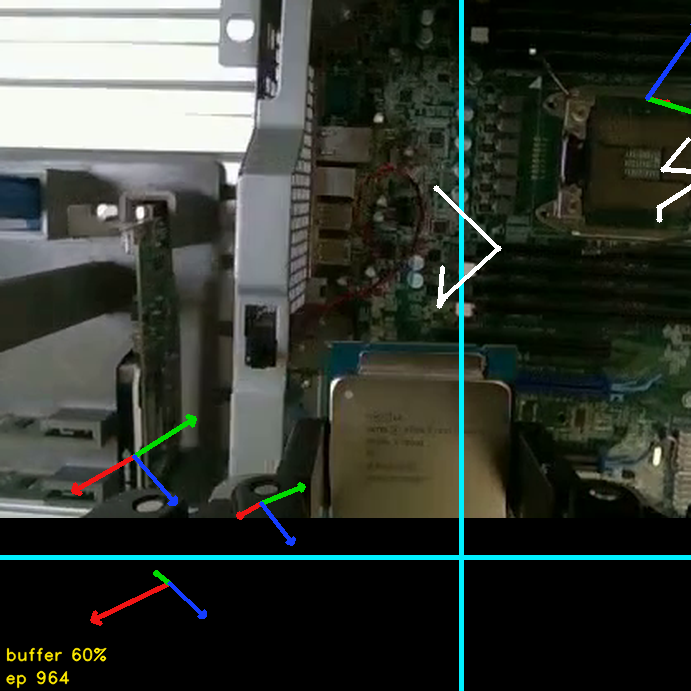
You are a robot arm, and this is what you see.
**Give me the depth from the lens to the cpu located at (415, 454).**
137 mm

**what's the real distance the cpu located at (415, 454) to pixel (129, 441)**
211 mm

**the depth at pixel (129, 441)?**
308 mm

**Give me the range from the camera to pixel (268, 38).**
212 mm

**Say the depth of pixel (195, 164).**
369 mm

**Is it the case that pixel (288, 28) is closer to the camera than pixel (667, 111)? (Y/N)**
Y

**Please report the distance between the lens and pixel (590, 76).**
329 mm

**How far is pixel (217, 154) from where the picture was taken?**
368 mm

